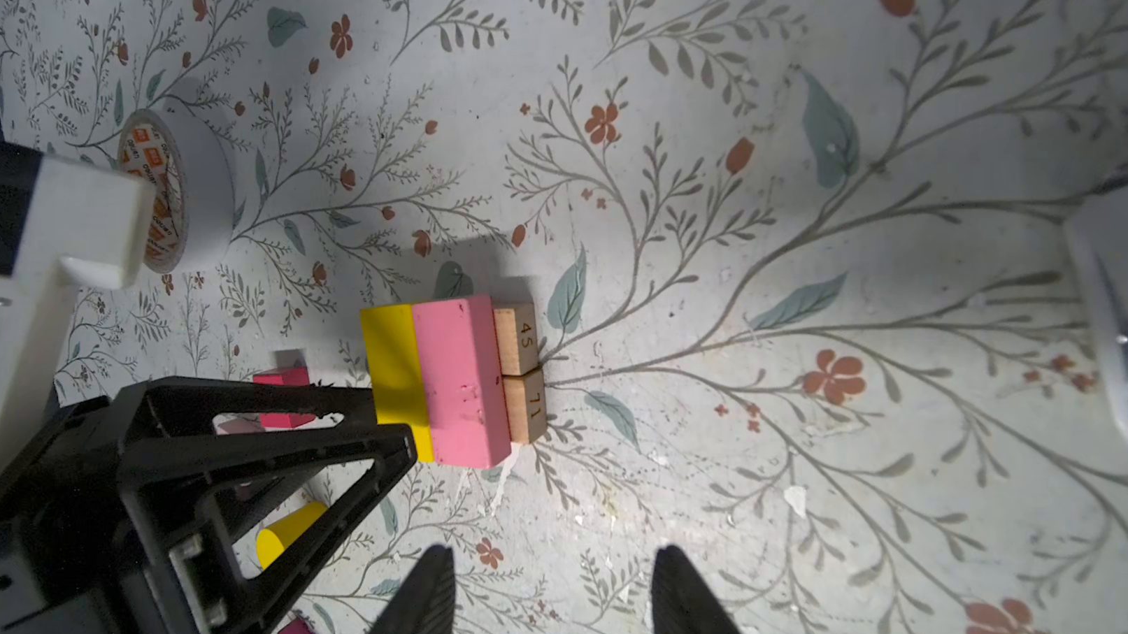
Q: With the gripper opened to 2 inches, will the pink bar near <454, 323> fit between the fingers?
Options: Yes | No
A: Yes
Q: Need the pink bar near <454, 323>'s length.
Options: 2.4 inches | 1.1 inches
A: 2.4 inches
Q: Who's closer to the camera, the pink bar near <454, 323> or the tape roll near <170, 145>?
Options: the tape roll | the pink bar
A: the pink bar
